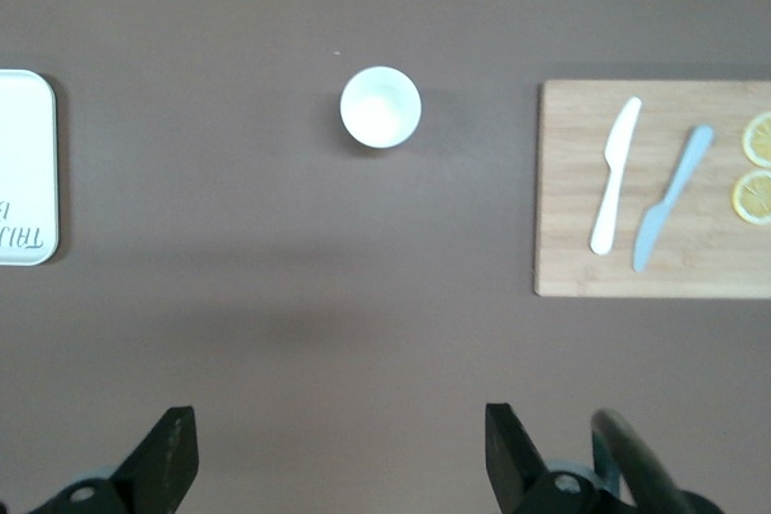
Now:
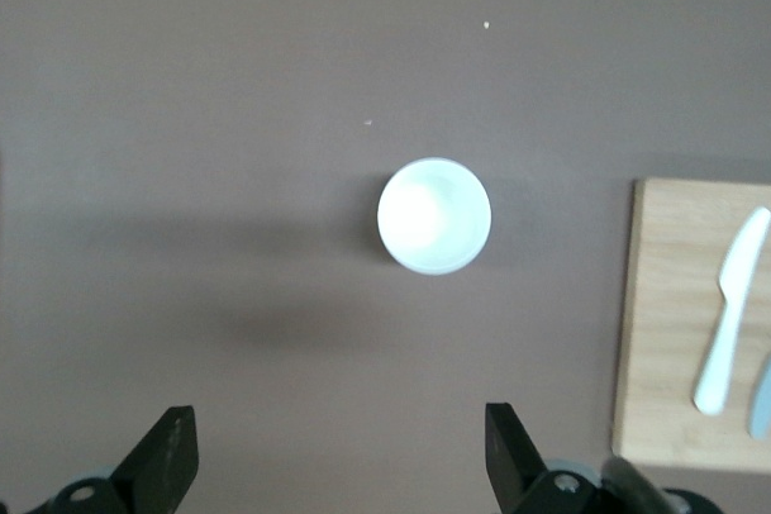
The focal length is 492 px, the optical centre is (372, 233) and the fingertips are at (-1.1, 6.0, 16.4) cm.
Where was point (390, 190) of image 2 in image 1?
[348, 94]
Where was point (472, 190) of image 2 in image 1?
[409, 91]
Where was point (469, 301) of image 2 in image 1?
[418, 184]
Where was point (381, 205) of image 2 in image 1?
[342, 105]
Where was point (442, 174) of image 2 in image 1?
[388, 82]
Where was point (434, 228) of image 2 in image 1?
[383, 121]
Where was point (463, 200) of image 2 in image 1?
[405, 101]
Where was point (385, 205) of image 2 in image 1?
[345, 105]
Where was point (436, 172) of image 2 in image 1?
[383, 80]
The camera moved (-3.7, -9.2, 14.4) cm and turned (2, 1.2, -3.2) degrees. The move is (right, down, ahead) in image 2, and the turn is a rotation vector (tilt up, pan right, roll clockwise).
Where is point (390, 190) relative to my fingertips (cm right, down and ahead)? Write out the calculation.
In image 1: (348, 94)
Lens distortion: small
With the camera's turn undone = (348, 94) rotated by (-2, -1.2, 3.2) degrees = (345, 111)
Disparity in y = 111 - 190 = -79 px
Pixels from centre = 111 - 233 = -122 px
Depth = (focal length * move down - pixels from centre * move ahead) / disparity = (492 * (-9.2) - (-122) * 14.4) / (-79) = (-4526.4 - (-1756.8)) / (-79) = -2769.6 / (-79) = 35.1 cm
Right of the camera = (x - centre x) * depth / focal length = (390 - 372) * 35.1 / 492 = 1.3 cm
Down from the camera = (y - centre y) * depth / focal length = (190 - 233) * 35.1 / 492 = -3.1 cm
Offset = (right, down, depth) - fingertips = (1.3, -3.1, 35.1) - (-1.1, 6.0, 16.4) = (2.4, -9.1, 18.7) cm
Between the fingers? no
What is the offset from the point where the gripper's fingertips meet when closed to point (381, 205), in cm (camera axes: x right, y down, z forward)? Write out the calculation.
In image 1: (342, 105)
Lens distortion: small
With the camera's turn undone = (342, 105) rotated by (-2, -1.2, 3.2) degrees = (339, 121)
Disparity in y = 121 - 205 = -84 px
Pixels from centre = 121 - 233 = -112 px
Depth = (focal length * move down - pixels from centre * move ahead) / disparity = (492 * (-9.2) - (-112) * 14.4) / (-84) = (-4526.4 - (-1612.8)) / (-84) = -2913.6 / (-84) = 34.7 cm
Right of the camera = (x - centre x) * depth / focal length = (381 - 372) * 34.7 / 492 = 0.6 cm
Down from the camera = (y - centre y) * depth / focal length = (205 - 233) * 34.7 / 492 = -2.0 cm
Offset = (right, down, depth) - fingertips = (0.6, -2.0, 34.7) - (-1.1, 6.0, 16.4) = (1.7, -8.0, 18.3) cm
Between the fingers? no
